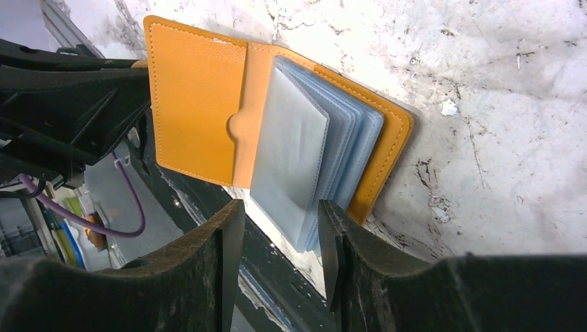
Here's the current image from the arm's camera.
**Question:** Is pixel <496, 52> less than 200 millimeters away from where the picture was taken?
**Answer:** Yes

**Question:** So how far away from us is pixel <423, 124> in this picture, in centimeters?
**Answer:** Somewhere near 12 centimeters.

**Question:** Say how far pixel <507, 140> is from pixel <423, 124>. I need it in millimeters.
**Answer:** Just about 30 millimeters.

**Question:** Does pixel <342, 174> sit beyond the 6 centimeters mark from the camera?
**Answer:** Yes

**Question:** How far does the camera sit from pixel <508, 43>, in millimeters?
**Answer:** Its depth is about 96 millimeters.

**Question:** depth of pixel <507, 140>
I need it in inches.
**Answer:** 4 inches, roughly.

